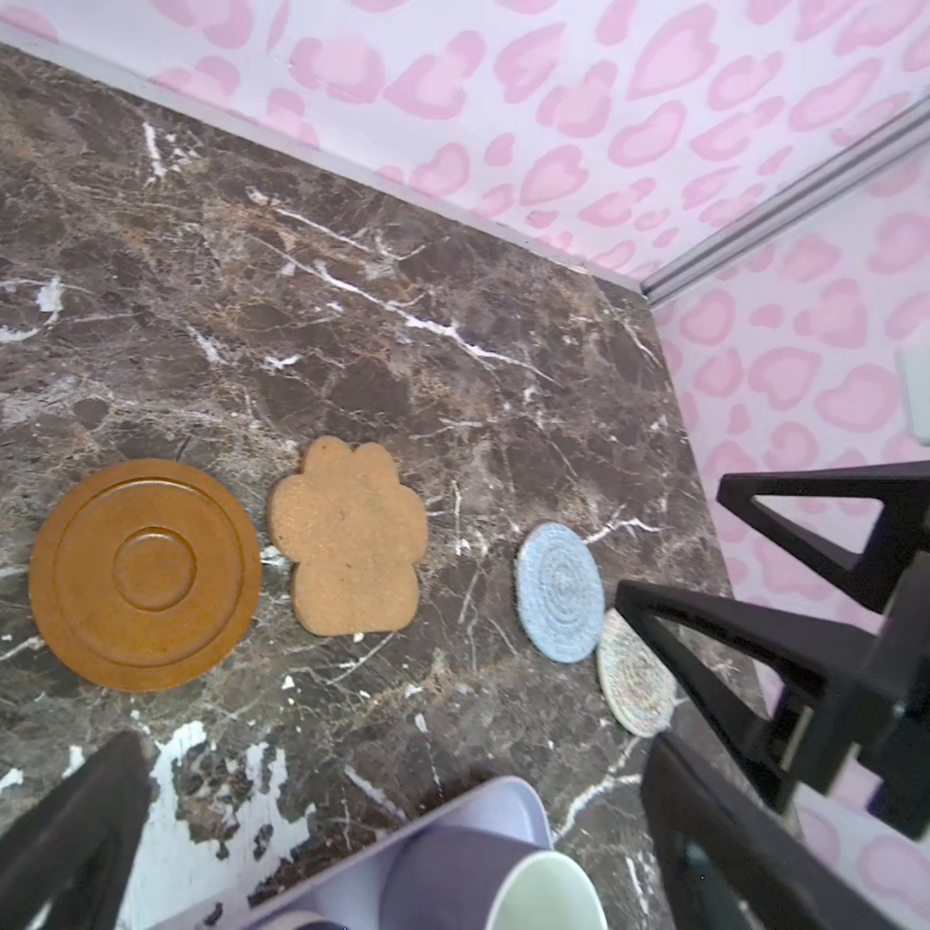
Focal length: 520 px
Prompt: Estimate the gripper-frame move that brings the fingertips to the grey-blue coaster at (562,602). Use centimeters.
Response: In the gripper's frame, the offset from the fingertips to the grey-blue coaster at (562,602) is 14.6 centimeters to the right, 20.1 centimeters down and 27.4 centimeters forward.

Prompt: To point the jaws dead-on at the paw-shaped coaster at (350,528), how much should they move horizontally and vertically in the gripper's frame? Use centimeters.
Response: You'd move 2.3 centimeters to the left and 9.9 centimeters down.

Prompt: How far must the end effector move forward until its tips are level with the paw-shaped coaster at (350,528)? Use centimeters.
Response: Still 22.5 centimeters.

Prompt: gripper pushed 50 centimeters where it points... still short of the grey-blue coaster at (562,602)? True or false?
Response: false

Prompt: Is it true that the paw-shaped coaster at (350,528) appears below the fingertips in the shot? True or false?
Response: False.

